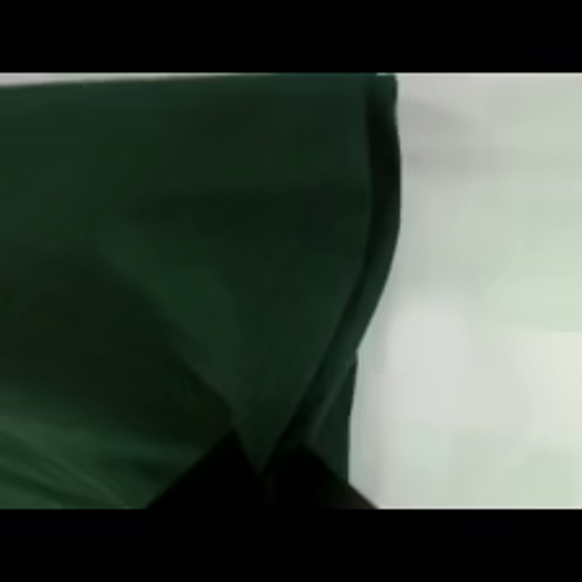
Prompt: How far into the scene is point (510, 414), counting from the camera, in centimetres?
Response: 19.7

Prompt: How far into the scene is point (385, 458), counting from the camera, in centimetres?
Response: 22.4

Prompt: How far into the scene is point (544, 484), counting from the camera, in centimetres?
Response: 20.2

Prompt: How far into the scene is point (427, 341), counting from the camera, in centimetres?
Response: 19.9

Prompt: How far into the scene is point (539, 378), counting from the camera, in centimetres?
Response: 18.8

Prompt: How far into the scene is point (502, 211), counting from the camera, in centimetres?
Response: 17.5

